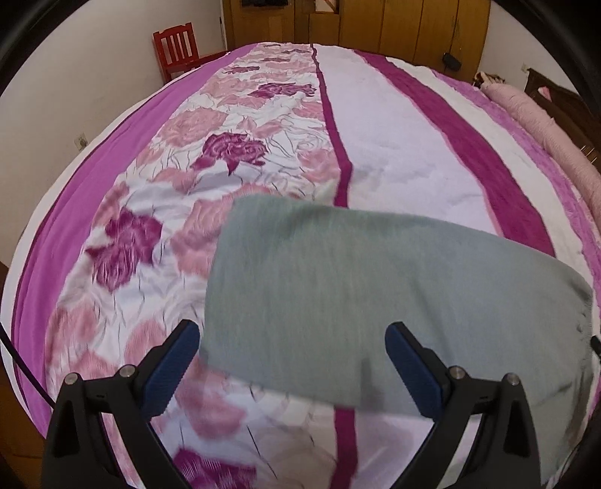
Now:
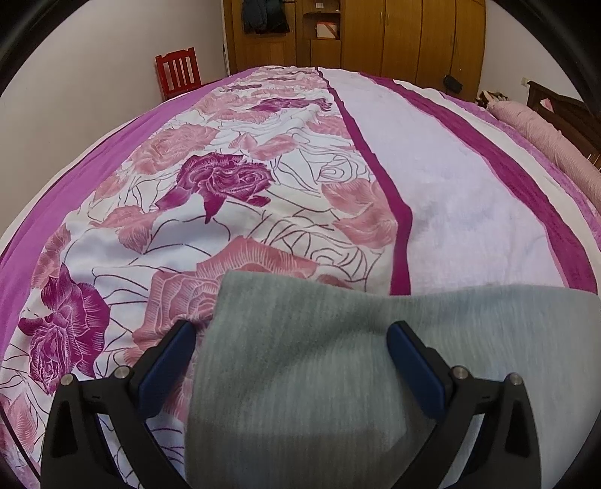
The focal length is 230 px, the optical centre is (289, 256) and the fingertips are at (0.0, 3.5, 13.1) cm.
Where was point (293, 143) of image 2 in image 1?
[281, 126]
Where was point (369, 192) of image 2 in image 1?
[325, 156]
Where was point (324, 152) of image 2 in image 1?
[302, 132]
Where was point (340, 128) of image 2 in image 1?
[318, 112]
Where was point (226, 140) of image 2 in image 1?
[234, 122]
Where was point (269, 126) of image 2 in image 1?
[265, 111]
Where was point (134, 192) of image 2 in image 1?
[172, 159]
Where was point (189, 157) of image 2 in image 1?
[210, 135]
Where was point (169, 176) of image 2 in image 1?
[196, 148]
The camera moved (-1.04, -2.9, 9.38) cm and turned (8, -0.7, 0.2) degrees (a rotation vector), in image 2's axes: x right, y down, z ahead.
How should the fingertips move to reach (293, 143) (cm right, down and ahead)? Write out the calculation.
In image 1: (281, 126)
Lens distortion: too large to triangulate
Estimated depth: about 18.7 cm
Right of the camera: about 0.4 cm
Down from the camera: about -10.1 cm
From the fingertips = (right, down, depth) - fingertips = (0.4, -10.1, 18.7) - (0.0, 3.5, 13.1) = (0.4, -13.6, 5.6) cm
Between the fingers? no
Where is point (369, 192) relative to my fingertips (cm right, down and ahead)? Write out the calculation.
In image 1: (325, 156)
Lens distortion: small
With the camera's turn undone = (325, 156) rotated by (-8, 0.7, -0.2) degrees = (326, 192)
Parallax in x = 326 - 369 = -43 px
Pixels from centre = 326 - 289 = 37 px
Depth = (focal length * move right - pixels from centre * move ahead) / parallax = (230 * (-1.04) - 37 * 9.38) / (-43) = (-239.2 - 347.06) / (-43) = -586.26 / (-43) = 13.6 cm
Right of the camera: about 5.1 cm
Down from the camera: about -4.1 cm
From the fingertips = (right, down, depth) - fingertips = (5.1, -4.1, 13.6) - (0.0, 3.5, 13.1) = (5.1, -7.6, 0.5) cm
Between the fingers? no
